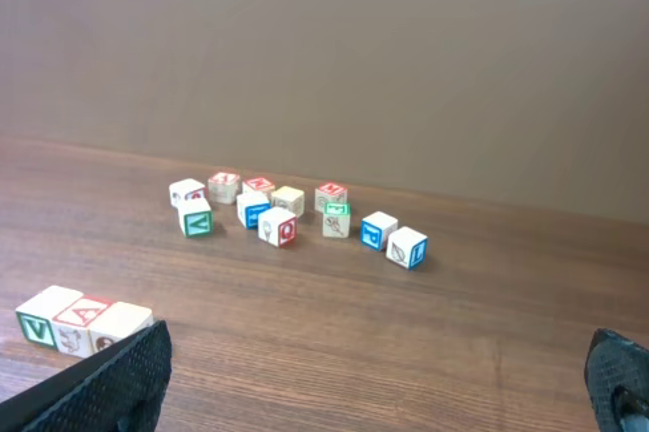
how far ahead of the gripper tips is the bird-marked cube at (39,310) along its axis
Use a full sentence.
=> Counting only the direction the gripper points, the bird-marked cube at (39,310) is ahead of the jaw tips by 7 inches.
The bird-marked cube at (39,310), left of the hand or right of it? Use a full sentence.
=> Horizontally, the bird-marked cube at (39,310) is offset from the gripper to the left.
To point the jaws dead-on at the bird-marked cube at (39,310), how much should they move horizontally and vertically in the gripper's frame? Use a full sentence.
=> The sideways and vertical offset from the gripper's axis to the bird-marked cube at (39,310) is 10 inches to the left and 5 inches down.
